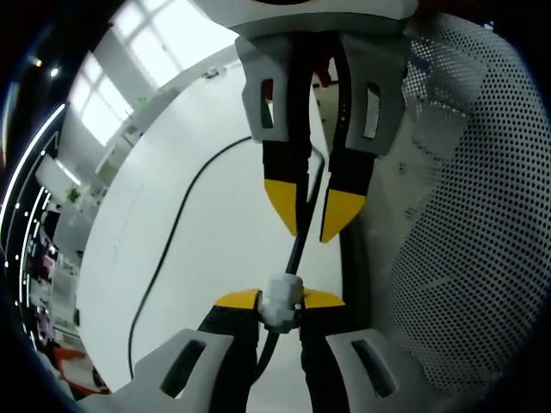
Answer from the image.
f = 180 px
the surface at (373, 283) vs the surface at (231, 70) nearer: The surface at (373, 283)
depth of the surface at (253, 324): 0.068 meters
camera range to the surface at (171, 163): 0.462 meters
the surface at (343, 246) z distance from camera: 0.202 meters
